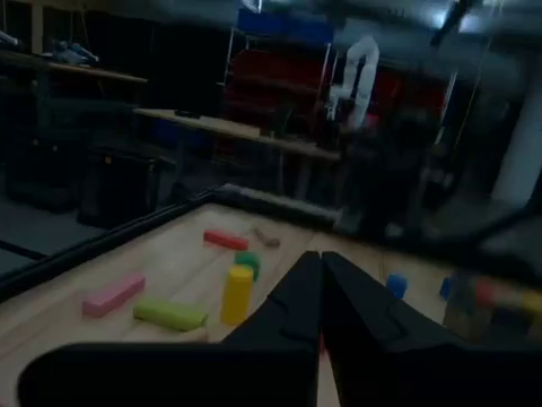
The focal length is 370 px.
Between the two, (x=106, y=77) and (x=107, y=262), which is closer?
(x=107, y=262)

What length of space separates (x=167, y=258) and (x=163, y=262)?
15 millimetres

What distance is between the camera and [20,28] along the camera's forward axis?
406.0 centimetres

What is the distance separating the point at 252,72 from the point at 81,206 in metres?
2.339

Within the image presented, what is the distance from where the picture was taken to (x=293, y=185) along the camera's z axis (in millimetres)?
3415

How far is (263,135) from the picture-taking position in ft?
10.239

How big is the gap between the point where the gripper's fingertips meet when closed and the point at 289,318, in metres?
0.045

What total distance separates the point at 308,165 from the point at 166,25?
246.3cm

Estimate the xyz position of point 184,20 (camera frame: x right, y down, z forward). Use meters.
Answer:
(-0.969, -2.058, 4.182)

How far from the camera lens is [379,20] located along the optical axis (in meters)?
3.969

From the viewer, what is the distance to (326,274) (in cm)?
8.9

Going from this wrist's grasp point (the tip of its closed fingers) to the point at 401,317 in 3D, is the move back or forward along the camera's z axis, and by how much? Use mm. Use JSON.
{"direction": "back", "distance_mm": 43}

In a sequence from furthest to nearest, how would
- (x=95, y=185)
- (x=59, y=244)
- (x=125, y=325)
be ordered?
(x=95, y=185) > (x=59, y=244) > (x=125, y=325)

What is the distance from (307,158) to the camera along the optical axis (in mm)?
3232

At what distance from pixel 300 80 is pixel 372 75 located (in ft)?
5.159

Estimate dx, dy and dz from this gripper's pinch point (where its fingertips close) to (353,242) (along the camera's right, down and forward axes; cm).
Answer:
(15.6, 6.0, 64.0)

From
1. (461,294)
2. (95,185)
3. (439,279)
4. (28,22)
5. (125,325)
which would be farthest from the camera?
(28,22)

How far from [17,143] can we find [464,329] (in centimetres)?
320.6

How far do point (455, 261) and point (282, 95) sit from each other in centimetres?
356.8

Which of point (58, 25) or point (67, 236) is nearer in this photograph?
point (67, 236)

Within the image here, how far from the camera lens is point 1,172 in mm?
3350

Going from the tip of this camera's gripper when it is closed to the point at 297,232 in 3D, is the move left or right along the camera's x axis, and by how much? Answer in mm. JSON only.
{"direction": "right", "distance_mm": 39}

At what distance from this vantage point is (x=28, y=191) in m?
2.794

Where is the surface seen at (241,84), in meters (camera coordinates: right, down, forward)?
(-0.327, -1.327, 4.109)

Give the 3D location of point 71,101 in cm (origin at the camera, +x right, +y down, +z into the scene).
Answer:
(-174.7, -89.8, 329.9)

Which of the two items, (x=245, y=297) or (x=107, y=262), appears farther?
(x=107, y=262)

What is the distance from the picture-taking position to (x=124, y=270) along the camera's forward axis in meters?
0.486
